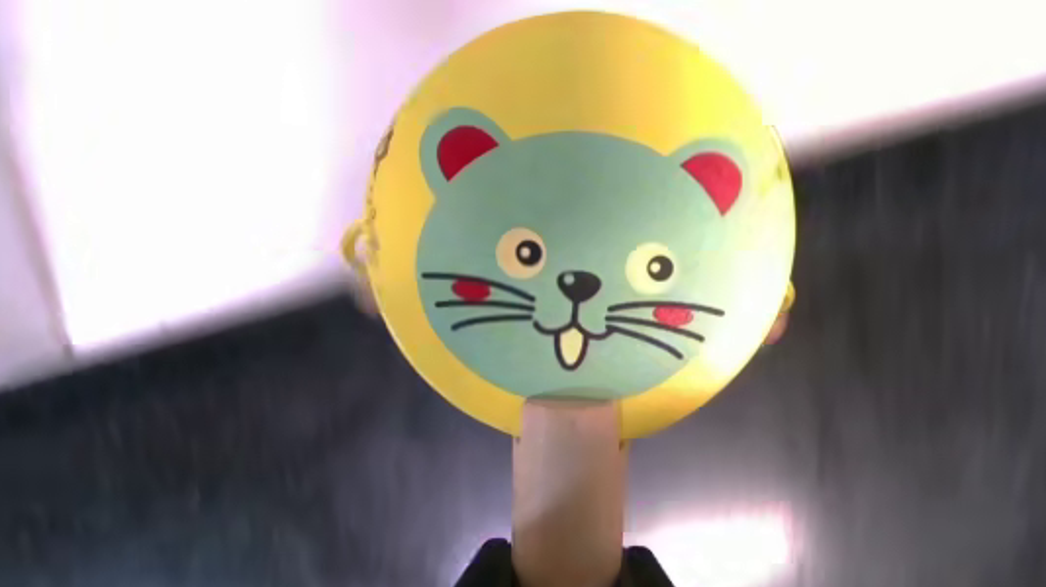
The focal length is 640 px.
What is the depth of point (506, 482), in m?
0.228
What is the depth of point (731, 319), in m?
0.072
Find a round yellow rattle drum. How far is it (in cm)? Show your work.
Position in the image: (570, 243)
Opposite edges: (427, 77), (729, 379)
Size in the image = sqrt((729 - 427)**2 + (379 - 77)**2) = 427 px
Real size ~ 4.8 cm
Depth = focal length * real size / size in the image = 640 * 4.8 / 427 = 7.2 cm
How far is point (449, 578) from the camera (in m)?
0.229
